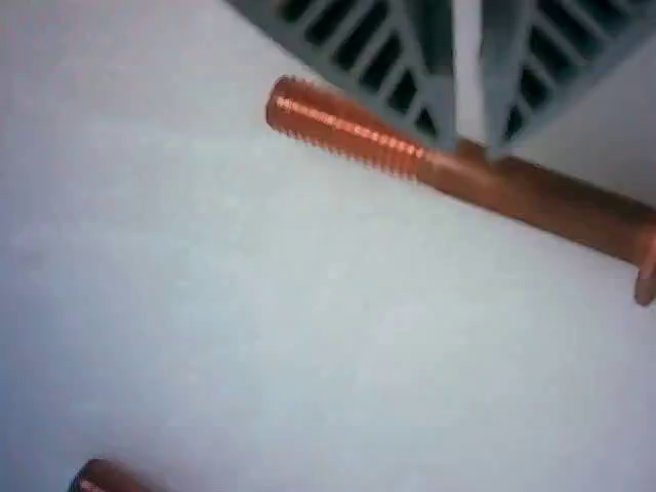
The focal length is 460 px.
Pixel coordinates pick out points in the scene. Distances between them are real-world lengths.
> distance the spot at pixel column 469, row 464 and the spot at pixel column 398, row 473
Approximately 1.0 in.
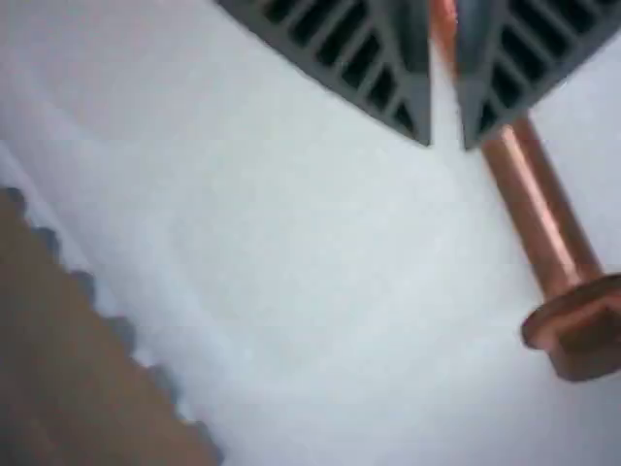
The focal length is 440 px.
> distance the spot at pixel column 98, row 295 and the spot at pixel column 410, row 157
Approximately 4.9 in.
